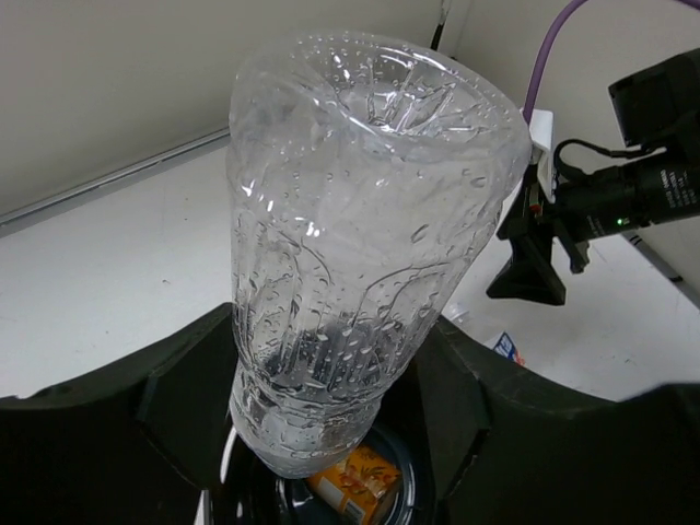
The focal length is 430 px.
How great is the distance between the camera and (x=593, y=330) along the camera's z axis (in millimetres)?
552

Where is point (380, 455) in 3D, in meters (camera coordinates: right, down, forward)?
(0.036, 0.178, 0.403)

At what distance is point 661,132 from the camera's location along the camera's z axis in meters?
0.315

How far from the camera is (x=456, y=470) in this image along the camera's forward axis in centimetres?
9.9

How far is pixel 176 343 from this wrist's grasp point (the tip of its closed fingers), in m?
0.057

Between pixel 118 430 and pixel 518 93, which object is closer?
pixel 118 430

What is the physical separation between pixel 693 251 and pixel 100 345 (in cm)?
81.8

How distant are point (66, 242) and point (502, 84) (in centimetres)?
76.0

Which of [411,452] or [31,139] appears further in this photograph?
[31,139]

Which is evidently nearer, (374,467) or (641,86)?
(641,86)

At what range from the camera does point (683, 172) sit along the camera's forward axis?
31.4 centimetres

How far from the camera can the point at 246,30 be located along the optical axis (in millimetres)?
573

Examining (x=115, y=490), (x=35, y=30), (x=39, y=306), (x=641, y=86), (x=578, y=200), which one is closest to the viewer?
(x=115, y=490)

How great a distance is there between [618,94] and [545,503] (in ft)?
1.191

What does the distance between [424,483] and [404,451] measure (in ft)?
0.108

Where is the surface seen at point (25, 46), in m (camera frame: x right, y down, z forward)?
(-0.333, -0.232, 0.449)

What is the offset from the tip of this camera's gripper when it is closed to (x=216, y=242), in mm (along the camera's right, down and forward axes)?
(-163, -49, 426)

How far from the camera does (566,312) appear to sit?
56.3cm

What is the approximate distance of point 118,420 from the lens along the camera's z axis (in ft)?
0.237

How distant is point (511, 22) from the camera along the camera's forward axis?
0.711m

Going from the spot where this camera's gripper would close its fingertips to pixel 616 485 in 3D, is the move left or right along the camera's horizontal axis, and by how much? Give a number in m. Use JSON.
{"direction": "right", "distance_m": 0.036}

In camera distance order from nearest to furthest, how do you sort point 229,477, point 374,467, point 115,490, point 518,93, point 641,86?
point 115,490, point 229,477, point 641,86, point 374,467, point 518,93

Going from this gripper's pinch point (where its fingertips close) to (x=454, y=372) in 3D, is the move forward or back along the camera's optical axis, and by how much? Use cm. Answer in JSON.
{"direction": "back", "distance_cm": 5.0}

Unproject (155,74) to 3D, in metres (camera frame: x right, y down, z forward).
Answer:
(-0.240, -0.248, 0.550)

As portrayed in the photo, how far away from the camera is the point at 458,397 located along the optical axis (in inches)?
3.82

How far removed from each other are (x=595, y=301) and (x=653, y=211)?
27.5 cm

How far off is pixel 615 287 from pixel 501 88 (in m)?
0.421
